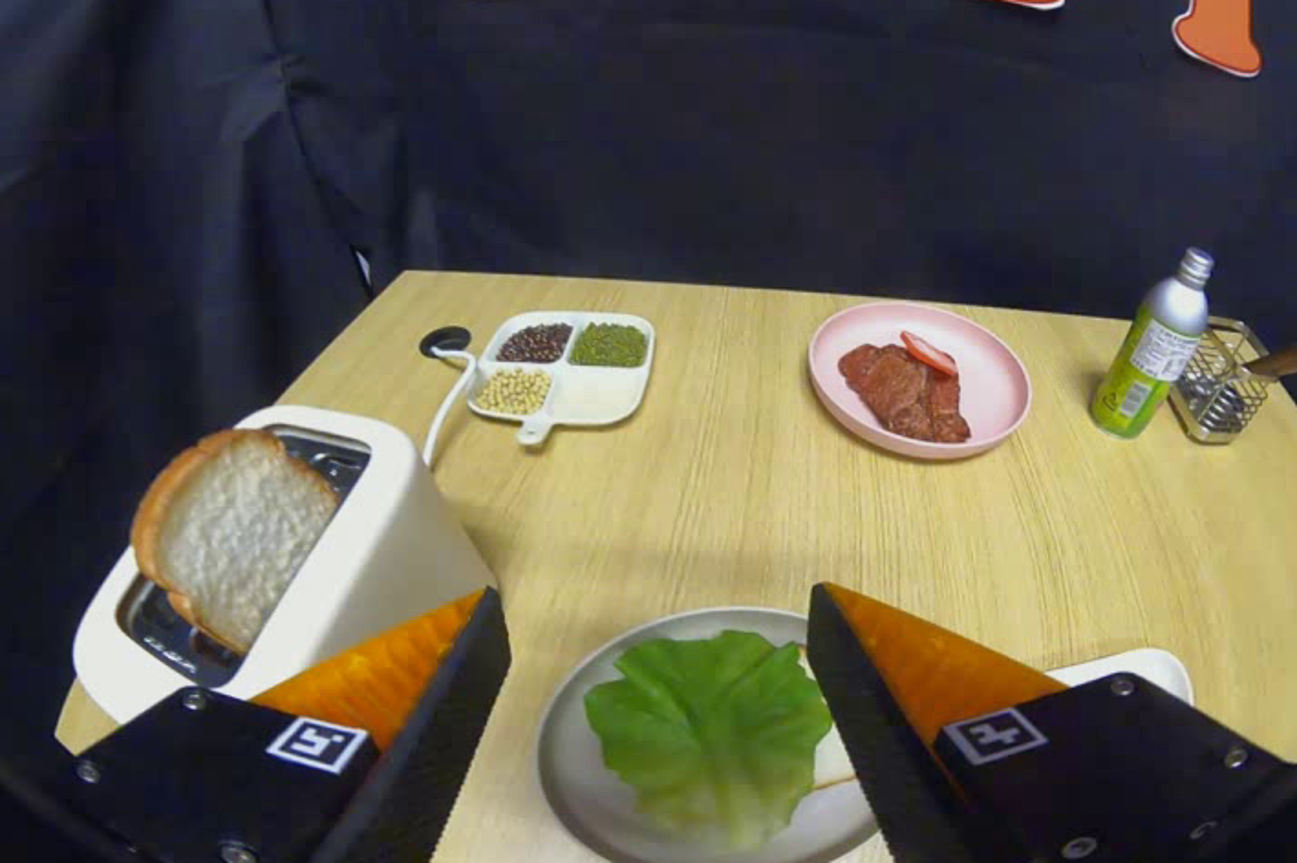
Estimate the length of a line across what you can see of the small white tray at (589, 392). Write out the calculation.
Actual span ≈ 15.8 cm
Edges: (474, 378), (648, 378)
Span in pixels = 648 − 474 = 174 px
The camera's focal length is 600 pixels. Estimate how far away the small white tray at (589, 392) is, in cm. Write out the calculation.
Distance from the camera = focal length × actual span / span in pixels = 600 × 15.8 / 174 = 54.5 cm
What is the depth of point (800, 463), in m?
0.445
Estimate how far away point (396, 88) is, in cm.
74.9
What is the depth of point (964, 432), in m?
0.436
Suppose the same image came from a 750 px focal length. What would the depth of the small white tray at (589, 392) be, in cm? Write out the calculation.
Distance from the camera = focal length × actual span / span in pixels = 750 × 15.8 / 174 = 68.1 cm
